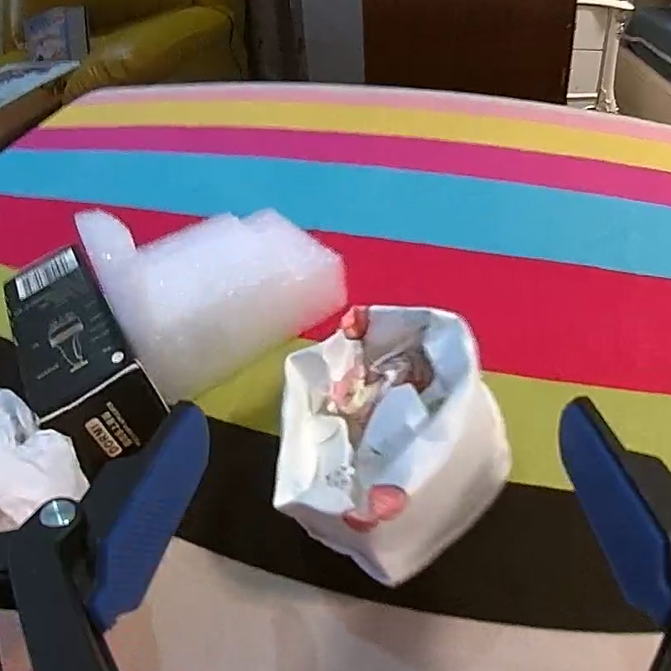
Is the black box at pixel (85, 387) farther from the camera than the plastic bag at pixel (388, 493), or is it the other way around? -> the black box
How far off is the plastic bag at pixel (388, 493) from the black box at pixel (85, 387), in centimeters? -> approx. 9.2 centimeters
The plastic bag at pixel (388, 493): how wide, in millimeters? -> approx. 60 millimeters
